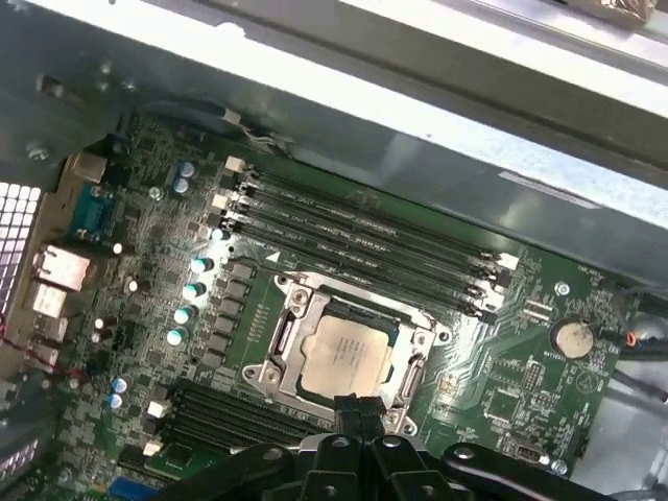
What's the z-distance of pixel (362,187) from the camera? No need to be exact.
23 cm.
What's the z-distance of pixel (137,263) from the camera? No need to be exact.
23 cm.
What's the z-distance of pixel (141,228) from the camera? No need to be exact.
23 cm.
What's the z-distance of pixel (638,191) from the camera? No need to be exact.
8 cm.
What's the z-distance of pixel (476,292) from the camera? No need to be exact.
22 cm.
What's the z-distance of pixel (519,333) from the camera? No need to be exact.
23 cm.
